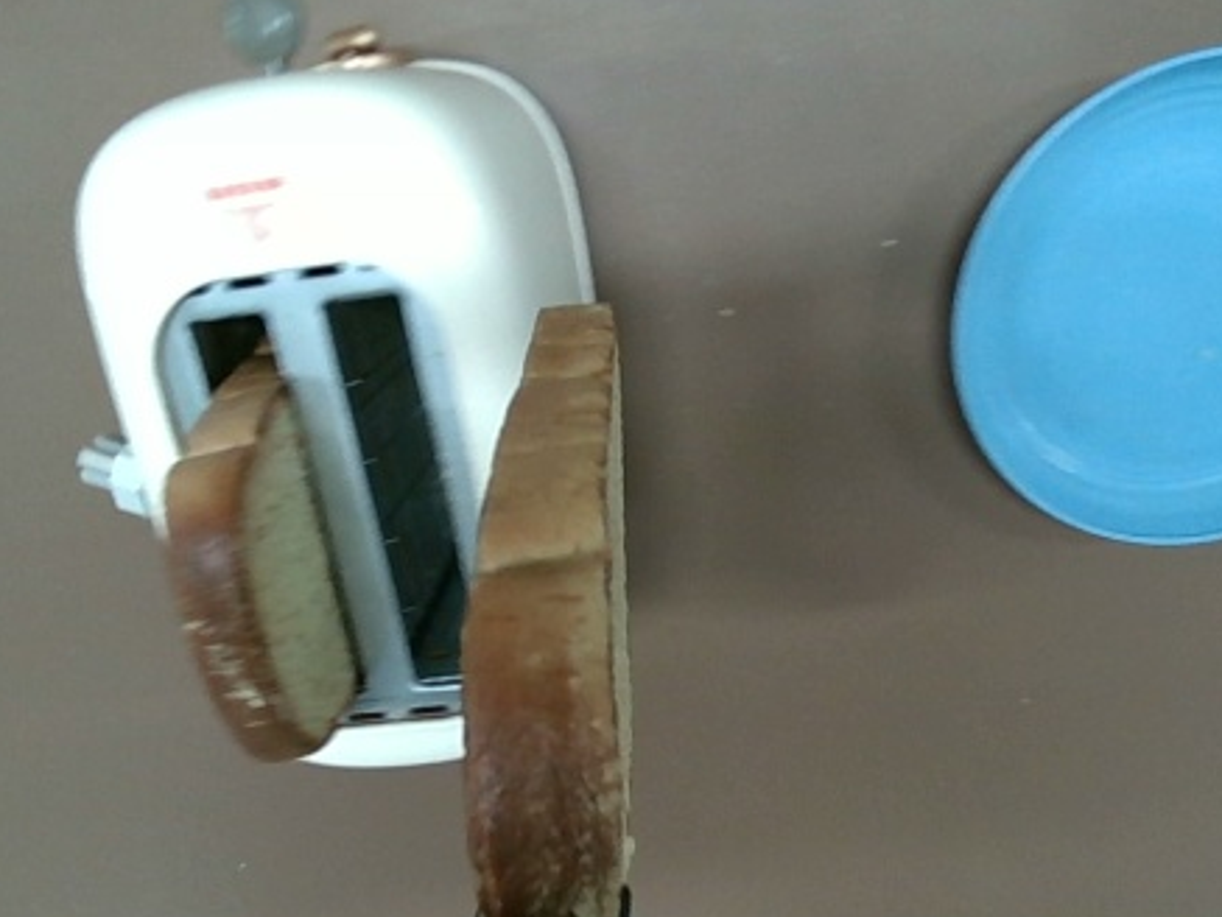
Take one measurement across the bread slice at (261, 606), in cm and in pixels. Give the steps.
True size ≈ 10.4 cm
Edges: (212, 402), (297, 756)
Size in the image = √((297 - 212)² + (756 - 402)²) = 364 px
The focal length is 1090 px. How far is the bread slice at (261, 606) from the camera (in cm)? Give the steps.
Depth = focal length · true size / size in the image = 1090 · 10.4 / 364 = 31.1 cm
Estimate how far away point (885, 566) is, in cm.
50.7
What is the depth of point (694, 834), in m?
0.573
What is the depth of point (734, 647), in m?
0.528
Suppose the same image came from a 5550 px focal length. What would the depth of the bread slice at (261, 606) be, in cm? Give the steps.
Depth = focal length · true size / size in the image = 5550 · 10.4 / 364 = 158.6 cm
